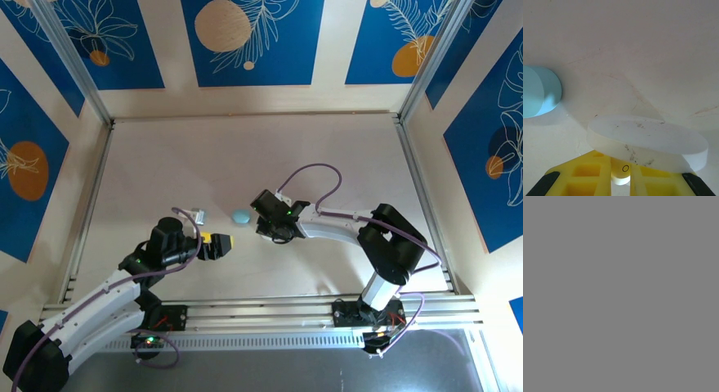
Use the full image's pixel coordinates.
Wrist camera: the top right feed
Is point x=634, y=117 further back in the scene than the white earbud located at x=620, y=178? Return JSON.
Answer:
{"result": true}
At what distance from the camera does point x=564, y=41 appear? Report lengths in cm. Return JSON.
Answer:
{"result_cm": 12.8}
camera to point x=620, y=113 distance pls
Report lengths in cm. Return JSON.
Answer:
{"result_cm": 12.1}
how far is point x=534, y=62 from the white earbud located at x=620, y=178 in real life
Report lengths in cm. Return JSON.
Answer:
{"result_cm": 12.1}
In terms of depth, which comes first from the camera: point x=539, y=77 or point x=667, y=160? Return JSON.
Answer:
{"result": "point x=667, y=160"}
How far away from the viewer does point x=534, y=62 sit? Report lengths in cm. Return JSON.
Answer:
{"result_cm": 14.1}
